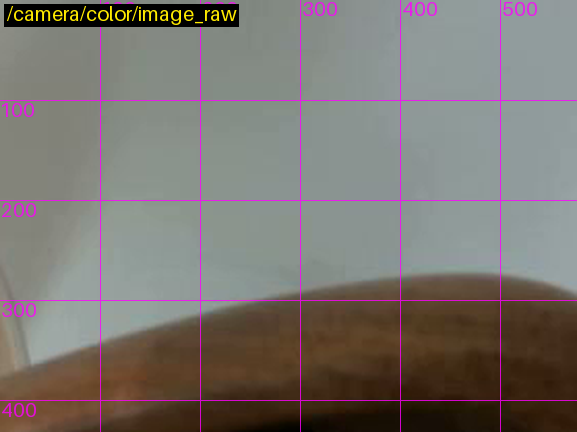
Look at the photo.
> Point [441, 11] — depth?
Looks like 27.4 cm.
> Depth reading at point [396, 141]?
Depth: 27.6 cm.
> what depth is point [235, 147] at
Approximately 27.8 cm.
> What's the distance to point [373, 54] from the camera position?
Roughly 27.5 cm.
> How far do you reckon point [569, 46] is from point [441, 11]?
The distance is about 2.7 cm.
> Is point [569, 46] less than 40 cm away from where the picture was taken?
yep
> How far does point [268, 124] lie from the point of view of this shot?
That's 27.7 cm.
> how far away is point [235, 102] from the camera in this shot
Roughly 27.7 cm from the viewpoint.
